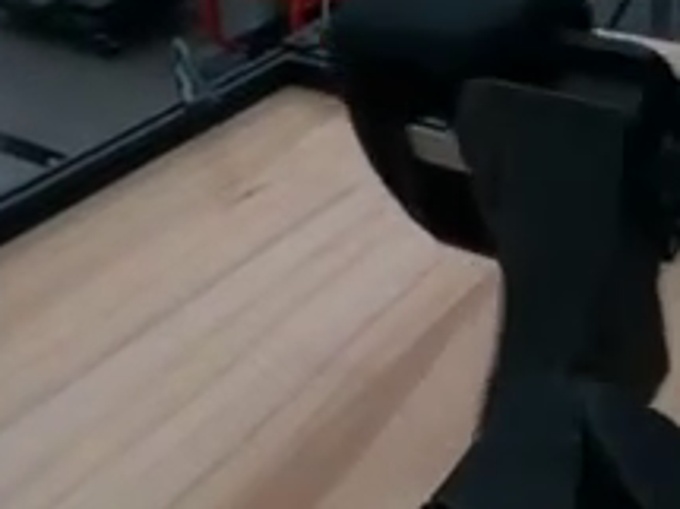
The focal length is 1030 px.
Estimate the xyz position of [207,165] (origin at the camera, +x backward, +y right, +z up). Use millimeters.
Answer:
(-650, -79, 55)

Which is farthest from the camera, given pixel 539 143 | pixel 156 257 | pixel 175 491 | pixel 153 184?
pixel 153 184

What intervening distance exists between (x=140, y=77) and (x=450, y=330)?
269.9 centimetres

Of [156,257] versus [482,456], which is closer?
[482,456]

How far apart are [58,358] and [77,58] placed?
2.868 metres

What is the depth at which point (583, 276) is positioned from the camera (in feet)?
0.473

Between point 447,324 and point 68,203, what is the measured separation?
25.8 cm

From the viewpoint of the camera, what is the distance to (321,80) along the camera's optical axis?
0.725 m

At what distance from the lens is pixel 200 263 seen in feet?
1.820

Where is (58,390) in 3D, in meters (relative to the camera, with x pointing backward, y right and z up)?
(-0.482, -0.125, -0.061)

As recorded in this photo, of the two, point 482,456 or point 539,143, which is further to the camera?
point 539,143

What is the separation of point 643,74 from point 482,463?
94mm

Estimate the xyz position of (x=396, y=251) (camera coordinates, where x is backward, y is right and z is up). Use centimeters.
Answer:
(-54.4, 3.2, 0.2)

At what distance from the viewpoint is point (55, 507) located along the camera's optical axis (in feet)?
1.378

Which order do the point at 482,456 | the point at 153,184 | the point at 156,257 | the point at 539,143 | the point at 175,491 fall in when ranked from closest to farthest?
the point at 482,456, the point at 539,143, the point at 175,491, the point at 156,257, the point at 153,184

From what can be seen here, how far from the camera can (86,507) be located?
417mm

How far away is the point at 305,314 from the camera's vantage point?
50.7 centimetres

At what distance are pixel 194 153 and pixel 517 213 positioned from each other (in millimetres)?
530

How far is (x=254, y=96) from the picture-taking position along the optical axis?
0.720 meters

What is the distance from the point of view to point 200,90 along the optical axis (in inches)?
27.24

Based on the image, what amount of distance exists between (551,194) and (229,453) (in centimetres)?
30.7

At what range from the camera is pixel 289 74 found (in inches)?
28.90

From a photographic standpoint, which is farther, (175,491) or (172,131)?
(172,131)
